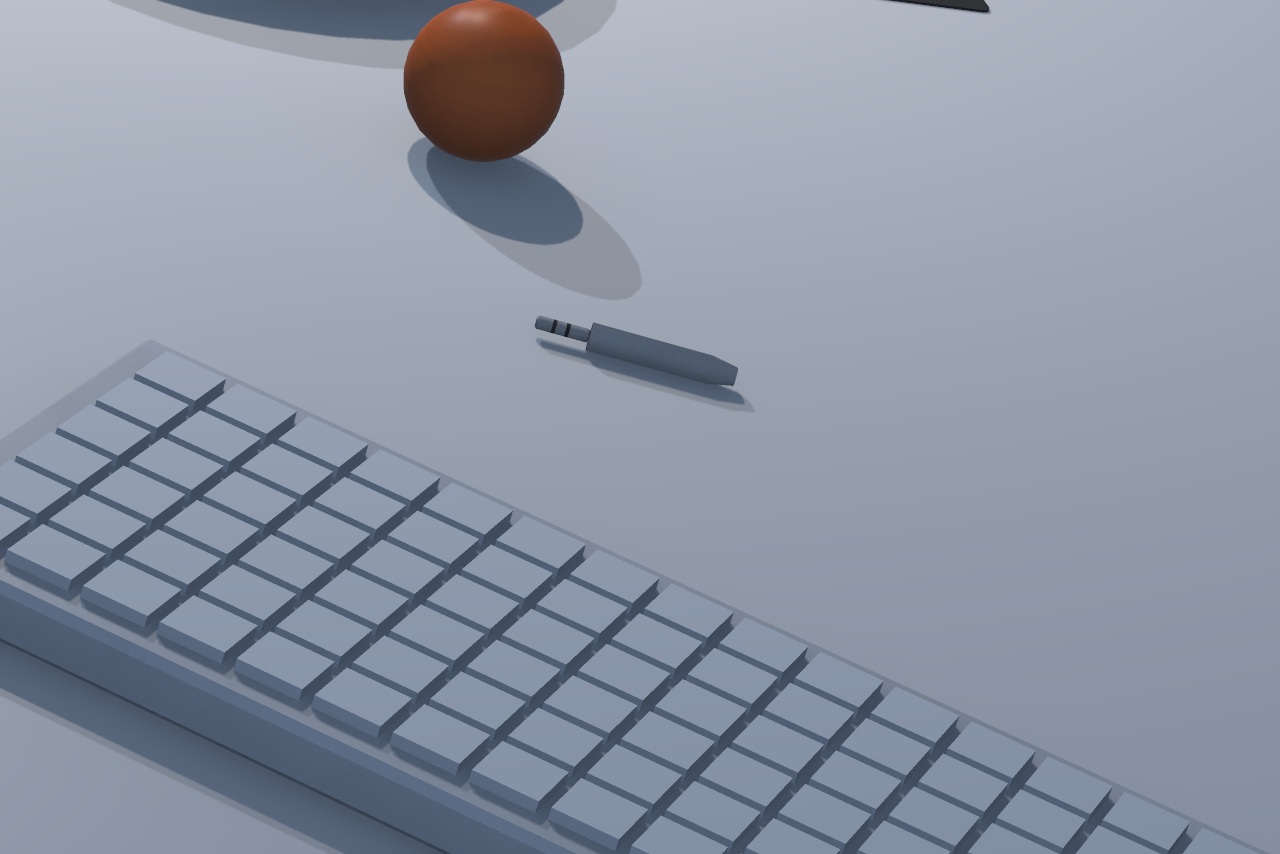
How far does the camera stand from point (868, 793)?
3.909ft

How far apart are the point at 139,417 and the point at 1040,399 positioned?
282 millimetres

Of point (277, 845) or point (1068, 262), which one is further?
point (1068, 262)

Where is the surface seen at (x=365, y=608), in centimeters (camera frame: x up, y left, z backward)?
(-4.0, 6.0, -120.2)

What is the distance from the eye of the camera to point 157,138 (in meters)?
1.422

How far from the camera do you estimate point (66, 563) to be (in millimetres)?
1184

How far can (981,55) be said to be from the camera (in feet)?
5.334

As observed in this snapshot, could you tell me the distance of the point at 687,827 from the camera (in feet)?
3.810

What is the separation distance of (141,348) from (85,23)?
20.8 cm

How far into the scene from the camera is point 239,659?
3.833 feet

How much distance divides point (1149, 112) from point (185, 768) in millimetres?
552

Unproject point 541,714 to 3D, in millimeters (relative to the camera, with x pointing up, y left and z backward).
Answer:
(-62, 21, -1183)

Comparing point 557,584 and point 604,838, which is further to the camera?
point 557,584

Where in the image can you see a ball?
[483, 80]

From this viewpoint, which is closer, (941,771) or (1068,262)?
(941,771)

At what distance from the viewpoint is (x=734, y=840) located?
115.9 centimetres

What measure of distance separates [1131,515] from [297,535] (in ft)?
0.845

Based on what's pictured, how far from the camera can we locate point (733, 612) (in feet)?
4.090
